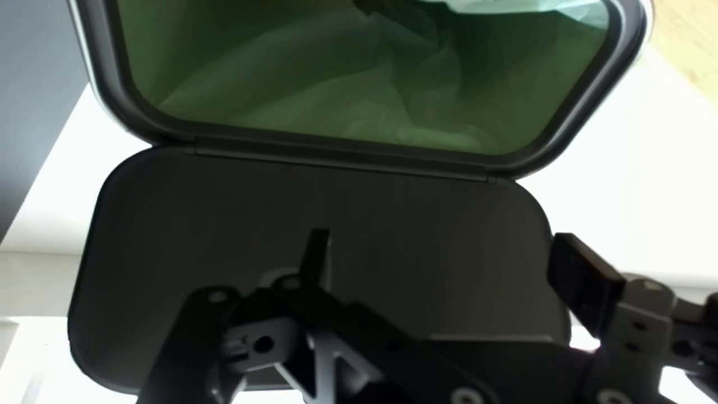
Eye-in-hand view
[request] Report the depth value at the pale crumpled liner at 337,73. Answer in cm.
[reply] 24.7 centimetres
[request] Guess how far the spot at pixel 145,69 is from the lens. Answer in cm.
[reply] 19.1 centimetres
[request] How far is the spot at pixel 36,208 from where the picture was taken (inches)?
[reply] 21.3 inches
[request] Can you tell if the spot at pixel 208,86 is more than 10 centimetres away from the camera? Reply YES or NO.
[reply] YES
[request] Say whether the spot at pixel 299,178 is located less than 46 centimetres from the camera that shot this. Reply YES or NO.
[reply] YES
